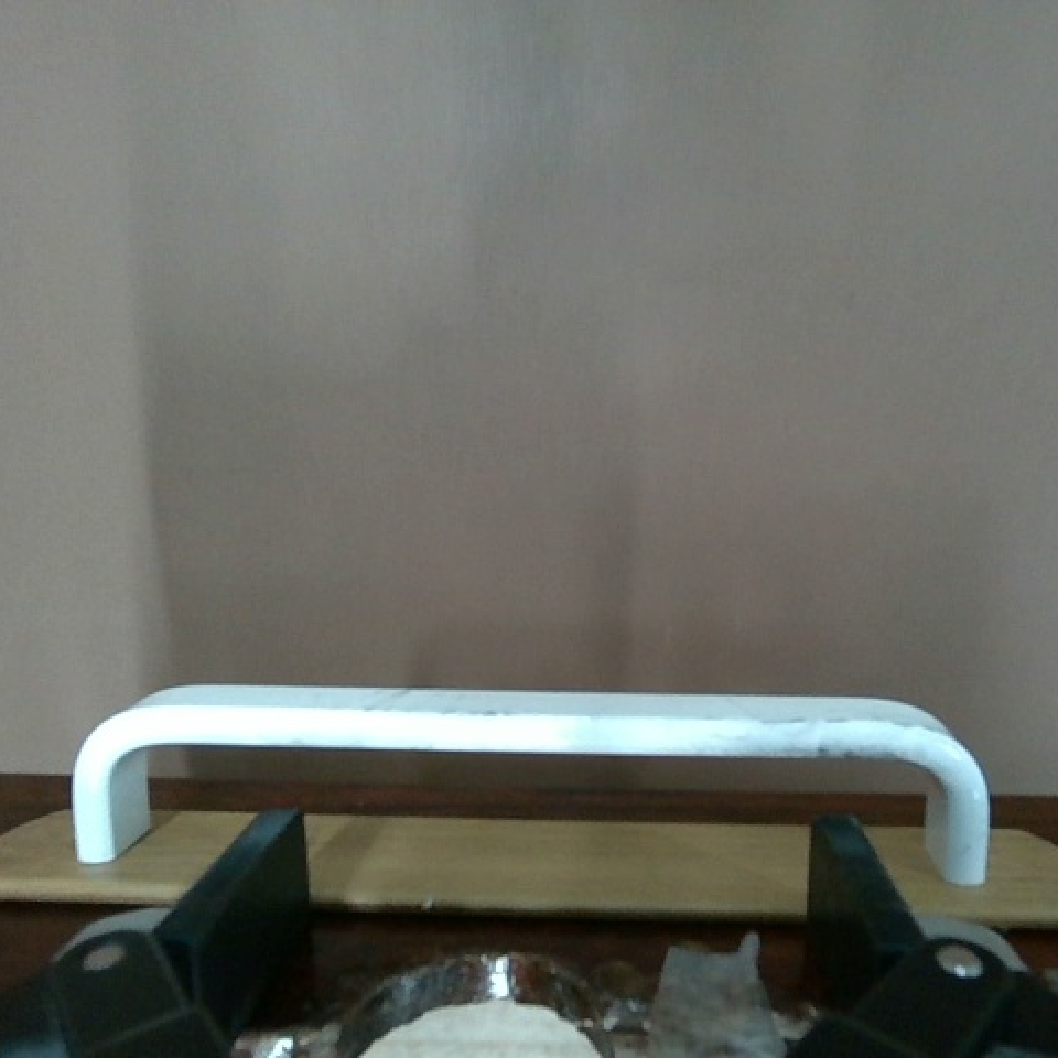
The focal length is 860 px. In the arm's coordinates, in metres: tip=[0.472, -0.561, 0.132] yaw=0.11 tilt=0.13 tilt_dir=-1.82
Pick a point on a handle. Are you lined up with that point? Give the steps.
Handle: pixel (527, 739)
Going straight down, the gripper lands at: (557, 861)
Gap right in the image ≈ -0.005 m
Gap up in the image ≈ 0.025 m
Image right, in the arm's axes = (cos(yaw), sin(yaw)) = (cos(0.11), sin(0.11)) = (0.994, 0.110)
Image up, in the arm's axes = (-sin(yaw), cos(yaw)) = (-0.110, 0.994)
Move = gap right × image right + gap up × image up = -0.005 × (0.994, 0.110) + 0.025 × (-0.110, 0.994) = (-0.008, 0.024) m
Target = tip + move = (0.472, -0.561) + (-0.008, 0.024) = (0.464, -0.537) m
Distance to move = √((-0.008)² + 0.024²) = 0.025 m
Lined up (within 0.02 m)? 0.025 ≥ 0.02, so no
